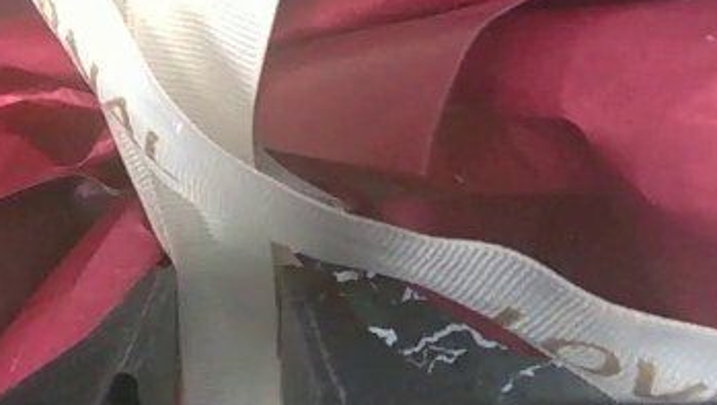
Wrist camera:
* **distance from camera to the spot at [397, 75]:** 10.6 cm
* **the spot at [173, 194] camera depth:** 12.9 cm
* **the spot at [204, 216] depth estimate:** 12.9 cm
